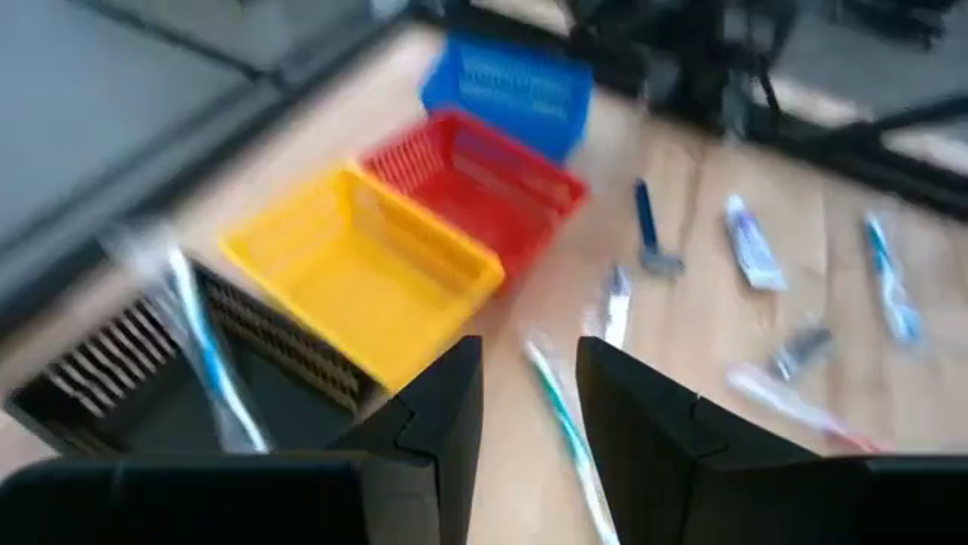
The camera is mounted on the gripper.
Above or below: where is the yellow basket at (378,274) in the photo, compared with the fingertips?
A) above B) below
A
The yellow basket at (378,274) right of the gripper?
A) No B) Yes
A
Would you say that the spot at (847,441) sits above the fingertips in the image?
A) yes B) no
B
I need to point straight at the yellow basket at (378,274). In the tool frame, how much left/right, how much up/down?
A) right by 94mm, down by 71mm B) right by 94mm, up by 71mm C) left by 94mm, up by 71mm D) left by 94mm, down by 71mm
D
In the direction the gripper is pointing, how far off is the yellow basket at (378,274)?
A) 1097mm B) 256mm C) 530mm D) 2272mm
B
